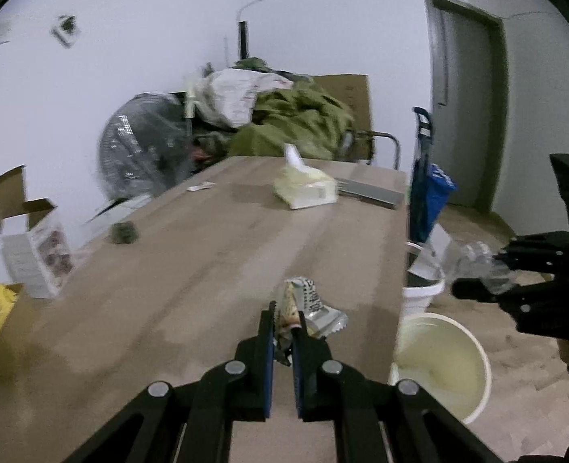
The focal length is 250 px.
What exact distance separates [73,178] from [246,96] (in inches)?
29.37

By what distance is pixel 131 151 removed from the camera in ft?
2.205

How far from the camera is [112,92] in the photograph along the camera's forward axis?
0.616 metres

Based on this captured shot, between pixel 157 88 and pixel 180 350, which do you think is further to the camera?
pixel 157 88

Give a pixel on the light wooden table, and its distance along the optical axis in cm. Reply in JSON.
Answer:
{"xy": [202, 270], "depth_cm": 32.6}

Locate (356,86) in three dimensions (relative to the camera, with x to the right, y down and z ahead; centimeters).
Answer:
(57.3, -116.0, 166.8)

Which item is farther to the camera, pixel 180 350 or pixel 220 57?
pixel 220 57

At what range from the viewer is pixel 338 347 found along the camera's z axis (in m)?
0.213

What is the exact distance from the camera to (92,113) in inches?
21.99

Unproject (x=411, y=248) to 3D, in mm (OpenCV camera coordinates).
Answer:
(579, 65, 1024)

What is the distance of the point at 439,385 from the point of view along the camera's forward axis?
1.199 feet

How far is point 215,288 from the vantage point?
29.3 centimetres

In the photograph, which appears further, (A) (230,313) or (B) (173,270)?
(B) (173,270)

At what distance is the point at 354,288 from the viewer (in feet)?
0.926

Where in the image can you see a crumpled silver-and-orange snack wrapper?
(307, 306)

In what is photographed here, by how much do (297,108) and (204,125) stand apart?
1.273 ft

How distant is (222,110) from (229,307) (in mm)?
854

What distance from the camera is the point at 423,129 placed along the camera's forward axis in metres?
1.118

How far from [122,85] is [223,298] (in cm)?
90.5
